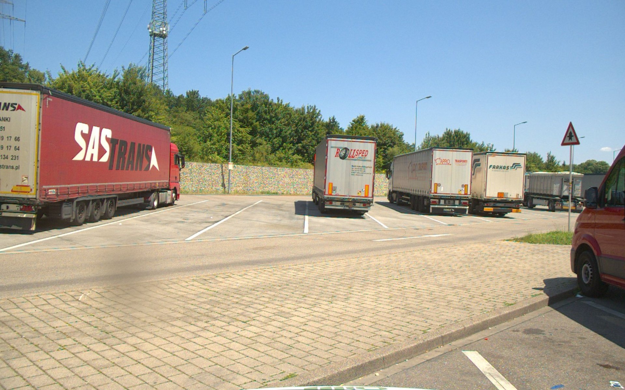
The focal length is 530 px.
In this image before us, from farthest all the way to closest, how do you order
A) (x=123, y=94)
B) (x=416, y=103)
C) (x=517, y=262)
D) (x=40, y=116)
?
(x=416, y=103)
(x=123, y=94)
(x=40, y=116)
(x=517, y=262)

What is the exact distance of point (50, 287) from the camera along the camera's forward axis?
766 cm

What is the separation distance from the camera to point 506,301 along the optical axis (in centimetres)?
707

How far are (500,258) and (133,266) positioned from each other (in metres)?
7.55

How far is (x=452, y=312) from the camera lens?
20.5 feet

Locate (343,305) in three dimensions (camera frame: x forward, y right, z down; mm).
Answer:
(6505, 322, 1344)

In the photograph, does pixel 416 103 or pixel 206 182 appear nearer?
pixel 206 182

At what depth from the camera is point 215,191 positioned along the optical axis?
47273mm

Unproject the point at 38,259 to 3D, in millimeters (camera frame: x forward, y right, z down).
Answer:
(10767, -5721, 1318)

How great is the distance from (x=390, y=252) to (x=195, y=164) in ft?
121

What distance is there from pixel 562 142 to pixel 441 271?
33.2ft

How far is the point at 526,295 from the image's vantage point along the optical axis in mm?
7514

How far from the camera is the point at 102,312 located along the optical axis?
577cm

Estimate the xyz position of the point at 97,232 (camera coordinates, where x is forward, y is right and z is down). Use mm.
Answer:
(16176, -6765, 1194)

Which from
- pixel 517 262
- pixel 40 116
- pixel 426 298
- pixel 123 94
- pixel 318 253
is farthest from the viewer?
pixel 123 94

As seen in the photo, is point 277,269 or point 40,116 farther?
point 40,116

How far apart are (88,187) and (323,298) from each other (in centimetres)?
1362

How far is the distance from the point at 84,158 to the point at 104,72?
30230 millimetres

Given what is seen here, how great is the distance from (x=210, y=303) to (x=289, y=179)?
47.9 metres

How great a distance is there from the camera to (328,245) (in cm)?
1445

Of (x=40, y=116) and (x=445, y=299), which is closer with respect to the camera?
(x=445, y=299)

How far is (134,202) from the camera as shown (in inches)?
897

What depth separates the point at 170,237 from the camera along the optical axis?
52.1 feet
